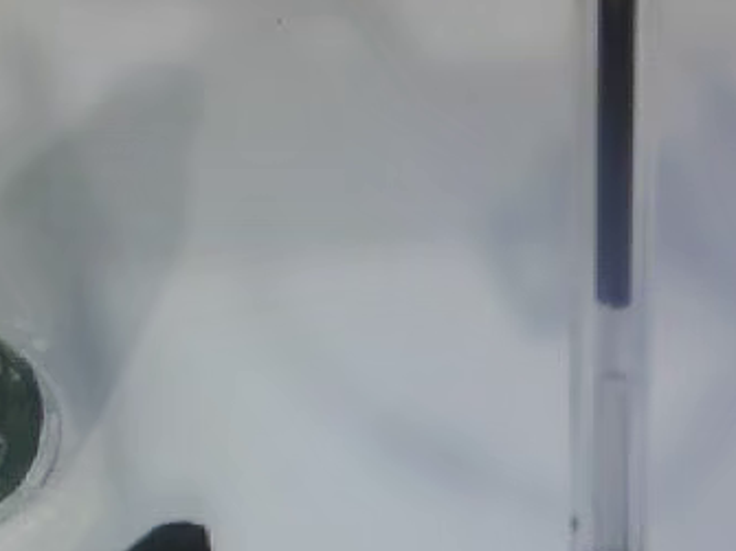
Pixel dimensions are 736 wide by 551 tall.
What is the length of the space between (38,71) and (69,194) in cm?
4.9

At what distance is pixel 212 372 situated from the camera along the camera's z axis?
356mm

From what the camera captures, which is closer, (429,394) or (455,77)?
(429,394)

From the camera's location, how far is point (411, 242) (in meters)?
0.370

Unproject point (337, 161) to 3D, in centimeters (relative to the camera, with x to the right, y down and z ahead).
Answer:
(-1.0, -4.0, 38.2)

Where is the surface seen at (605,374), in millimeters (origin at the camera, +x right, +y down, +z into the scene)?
(78, 33, 350)

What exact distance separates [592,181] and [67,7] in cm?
19.8

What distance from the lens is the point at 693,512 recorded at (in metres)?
0.334

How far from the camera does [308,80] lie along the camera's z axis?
0.393 m

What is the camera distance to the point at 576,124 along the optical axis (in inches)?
15.11

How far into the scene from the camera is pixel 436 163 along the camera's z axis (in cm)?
38.0

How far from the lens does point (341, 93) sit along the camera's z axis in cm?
39.1

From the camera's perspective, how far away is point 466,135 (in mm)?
383

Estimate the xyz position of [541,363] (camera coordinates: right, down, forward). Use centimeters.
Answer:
(5.7, 2.9, 35.3)

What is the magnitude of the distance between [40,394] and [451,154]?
0.156 meters

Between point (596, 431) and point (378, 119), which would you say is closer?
point (596, 431)

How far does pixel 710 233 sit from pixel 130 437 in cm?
20.5

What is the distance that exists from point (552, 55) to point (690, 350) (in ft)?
0.395

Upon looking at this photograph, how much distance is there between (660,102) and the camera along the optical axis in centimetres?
38.6

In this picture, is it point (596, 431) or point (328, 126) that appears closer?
point (596, 431)
